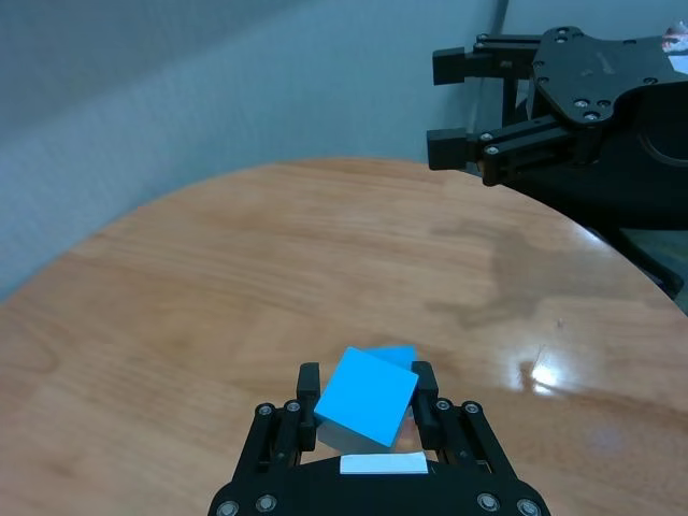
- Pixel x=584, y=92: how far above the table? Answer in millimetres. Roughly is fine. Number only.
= 181
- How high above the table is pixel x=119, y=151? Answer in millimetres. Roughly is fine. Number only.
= 60
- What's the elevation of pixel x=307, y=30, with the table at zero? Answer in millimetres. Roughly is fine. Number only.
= 76
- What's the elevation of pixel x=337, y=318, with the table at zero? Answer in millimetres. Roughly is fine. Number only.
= 0
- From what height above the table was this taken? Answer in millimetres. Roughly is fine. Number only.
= 273
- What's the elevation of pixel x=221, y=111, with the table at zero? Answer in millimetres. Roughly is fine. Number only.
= 39
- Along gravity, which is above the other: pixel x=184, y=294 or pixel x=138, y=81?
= pixel x=138, y=81
